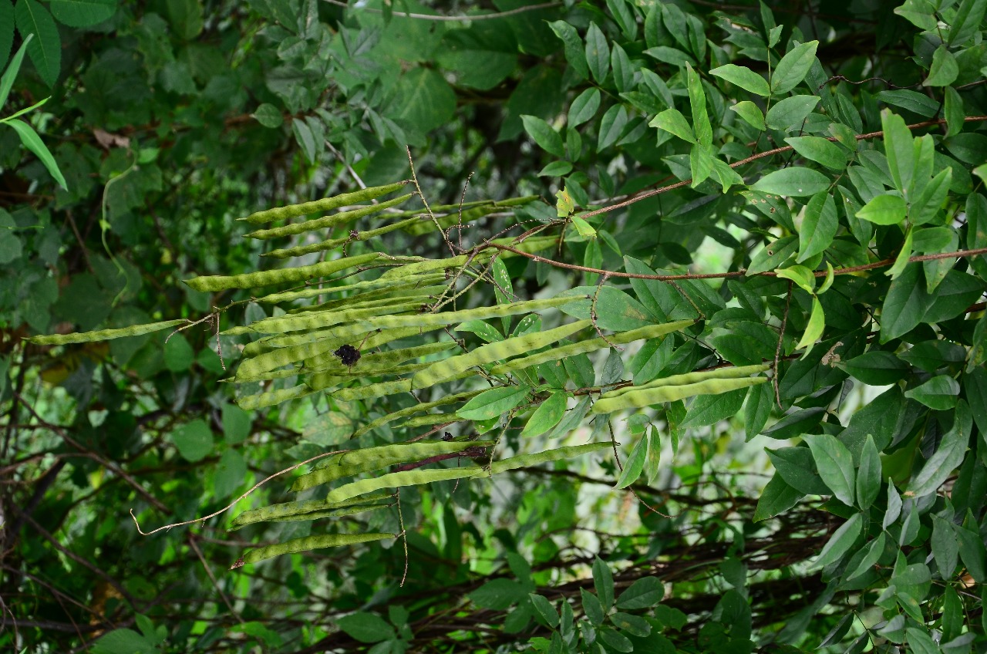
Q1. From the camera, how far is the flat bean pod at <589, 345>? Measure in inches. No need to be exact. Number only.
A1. 24

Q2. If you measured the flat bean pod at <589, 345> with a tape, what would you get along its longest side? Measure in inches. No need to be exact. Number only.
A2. 4

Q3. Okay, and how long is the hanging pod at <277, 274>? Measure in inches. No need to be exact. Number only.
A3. 4

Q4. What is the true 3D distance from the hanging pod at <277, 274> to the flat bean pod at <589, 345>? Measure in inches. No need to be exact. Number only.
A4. 8

